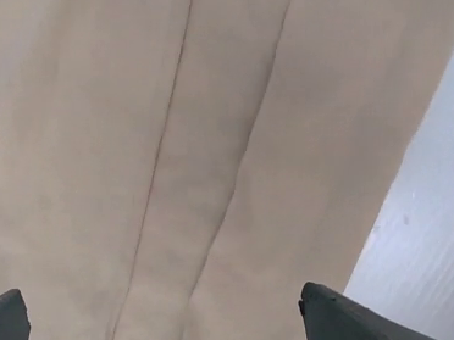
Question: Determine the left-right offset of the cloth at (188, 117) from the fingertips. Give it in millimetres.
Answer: Looks like 13 millimetres to the right.

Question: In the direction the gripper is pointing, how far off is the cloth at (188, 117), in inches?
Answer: The cloth at (188, 117) is 6.0 inches ahead.

